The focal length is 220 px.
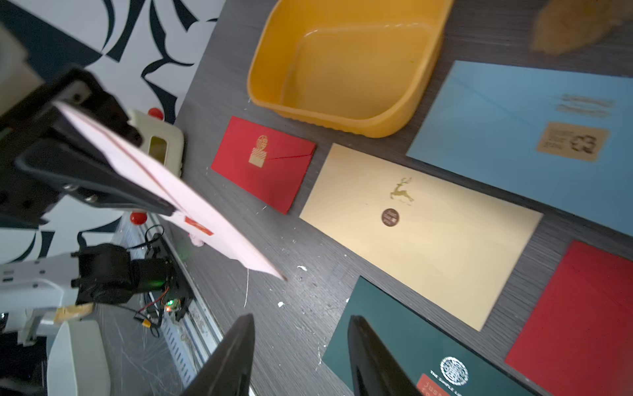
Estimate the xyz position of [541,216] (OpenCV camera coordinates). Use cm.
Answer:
(20.1, 1.4, 19.0)

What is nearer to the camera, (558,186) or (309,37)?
(558,186)

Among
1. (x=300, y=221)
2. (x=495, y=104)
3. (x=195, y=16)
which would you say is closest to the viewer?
(x=495, y=104)

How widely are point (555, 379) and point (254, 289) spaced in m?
0.331

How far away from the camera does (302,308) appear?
0.301m

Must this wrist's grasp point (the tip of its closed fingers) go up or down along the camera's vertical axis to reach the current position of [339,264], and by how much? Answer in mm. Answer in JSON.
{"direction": "down", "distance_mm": 27}

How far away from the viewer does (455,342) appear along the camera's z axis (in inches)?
8.11

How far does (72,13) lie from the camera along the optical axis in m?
0.446

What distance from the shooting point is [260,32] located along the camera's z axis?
0.458 meters

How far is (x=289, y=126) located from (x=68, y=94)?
26.0 cm

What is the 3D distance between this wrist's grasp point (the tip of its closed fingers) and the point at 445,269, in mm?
186

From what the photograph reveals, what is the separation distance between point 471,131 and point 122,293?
0.558 metres

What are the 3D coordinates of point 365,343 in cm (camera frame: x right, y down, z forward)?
(2.0, 4.7, 7.7)

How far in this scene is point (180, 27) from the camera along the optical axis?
55.8 centimetres

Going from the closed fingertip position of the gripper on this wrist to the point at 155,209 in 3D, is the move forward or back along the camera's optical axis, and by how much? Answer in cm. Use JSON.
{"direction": "forward", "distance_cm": 6.4}

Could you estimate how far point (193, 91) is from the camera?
1.901 ft

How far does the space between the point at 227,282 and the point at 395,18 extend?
1.472 feet

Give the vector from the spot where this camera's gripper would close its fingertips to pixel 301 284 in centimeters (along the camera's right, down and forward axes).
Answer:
(-0.9, 6.0, 21.3)

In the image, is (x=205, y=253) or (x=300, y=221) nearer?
(x=300, y=221)

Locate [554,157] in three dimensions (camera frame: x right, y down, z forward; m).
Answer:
(0.213, -0.034, 0.191)

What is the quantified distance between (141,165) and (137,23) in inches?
23.82

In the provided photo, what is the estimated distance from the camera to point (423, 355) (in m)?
0.218

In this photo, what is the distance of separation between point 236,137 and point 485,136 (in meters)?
0.392

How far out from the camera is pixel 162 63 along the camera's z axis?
57.2 cm

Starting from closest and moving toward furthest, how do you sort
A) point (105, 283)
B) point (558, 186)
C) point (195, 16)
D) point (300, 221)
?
point (558, 186), point (300, 221), point (105, 283), point (195, 16)

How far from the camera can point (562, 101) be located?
0.193m
